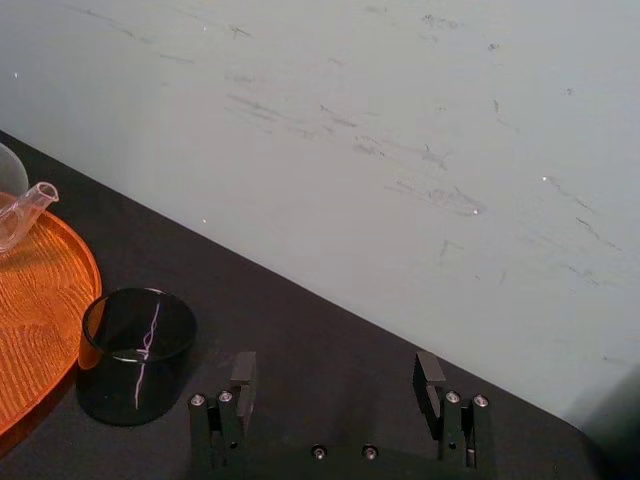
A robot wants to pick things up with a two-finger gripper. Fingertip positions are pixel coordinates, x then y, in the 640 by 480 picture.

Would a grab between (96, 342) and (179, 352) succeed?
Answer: No

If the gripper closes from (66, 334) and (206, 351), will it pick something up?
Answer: Yes

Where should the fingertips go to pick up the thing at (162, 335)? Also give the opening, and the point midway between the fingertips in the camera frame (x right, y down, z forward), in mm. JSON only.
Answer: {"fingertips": [[59, 349], [204, 359]], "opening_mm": 87, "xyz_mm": [-120, 70, 252]}

